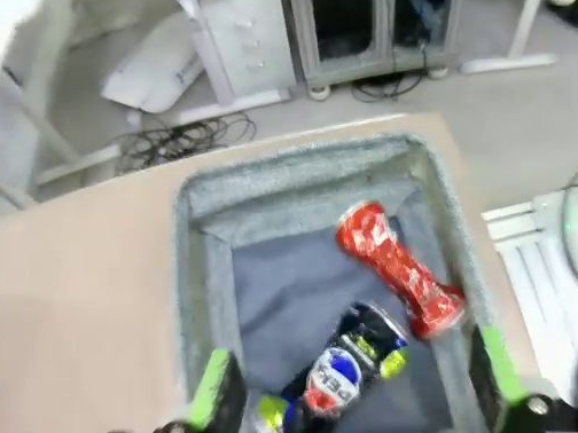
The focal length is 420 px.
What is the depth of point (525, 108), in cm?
145.0
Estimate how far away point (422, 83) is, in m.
1.510
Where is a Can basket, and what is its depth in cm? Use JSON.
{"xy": [198, 215], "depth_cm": 35.0}
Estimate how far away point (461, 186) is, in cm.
40.9
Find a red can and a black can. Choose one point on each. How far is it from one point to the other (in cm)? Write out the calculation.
Red can: pixel (399, 268), depth: about 32.6 cm
Black can: pixel (334, 378), depth: about 28.9 cm
Difference in the image plane: about 9.3 cm
Depth difference = 32.6 - 28.9 = 3.7 cm
Total distance = sqrt(difference in the image plane^2 + depth difference^2) = sqrt(9.3^2 + 3.7^2) = 10.0 cm
